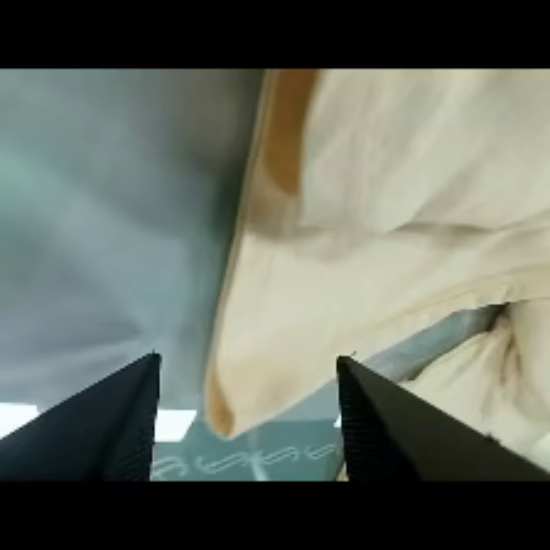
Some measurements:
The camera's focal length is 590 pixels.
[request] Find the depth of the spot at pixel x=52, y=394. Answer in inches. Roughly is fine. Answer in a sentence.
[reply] The spot at pixel x=52, y=394 is at a depth of 6 inches.
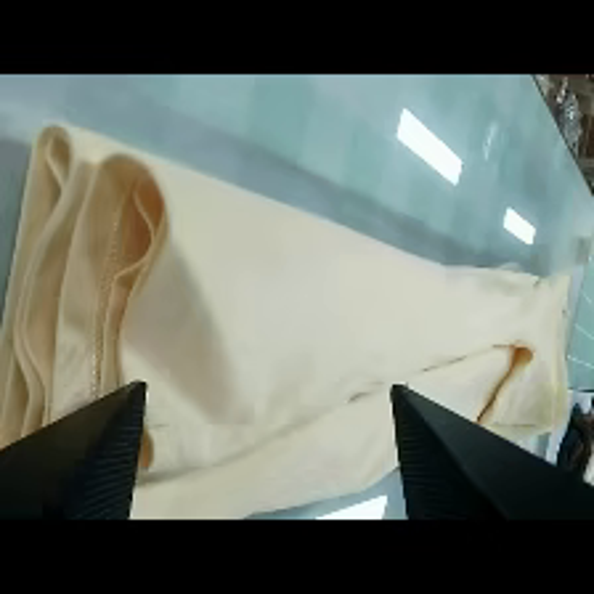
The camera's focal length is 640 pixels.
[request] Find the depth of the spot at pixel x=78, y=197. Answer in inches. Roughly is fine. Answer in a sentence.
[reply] The spot at pixel x=78, y=197 is at a depth of 7 inches.
